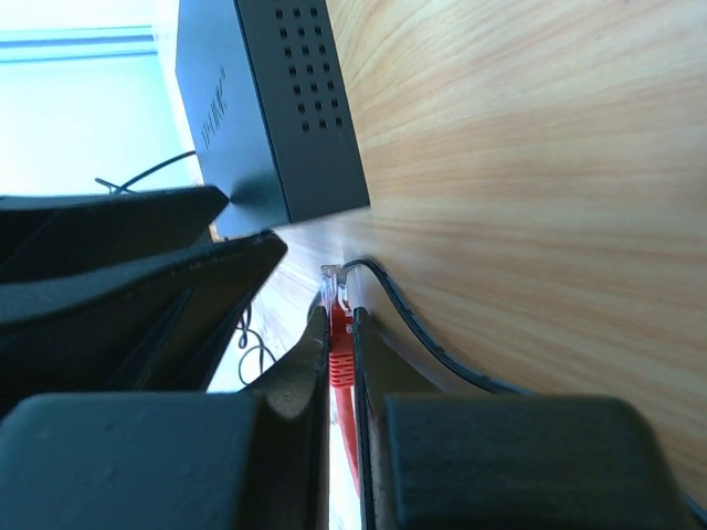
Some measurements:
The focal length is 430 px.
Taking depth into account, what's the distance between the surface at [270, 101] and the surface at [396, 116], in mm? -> 35 mm.
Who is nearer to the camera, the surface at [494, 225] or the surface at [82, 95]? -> The surface at [494, 225].
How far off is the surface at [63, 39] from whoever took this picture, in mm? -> 531 mm.
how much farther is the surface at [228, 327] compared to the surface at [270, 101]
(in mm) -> 38 mm.
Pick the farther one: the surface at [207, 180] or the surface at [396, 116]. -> The surface at [207, 180].
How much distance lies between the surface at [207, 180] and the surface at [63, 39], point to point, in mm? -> 472 mm.
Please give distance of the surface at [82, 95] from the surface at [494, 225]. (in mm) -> 665 mm.
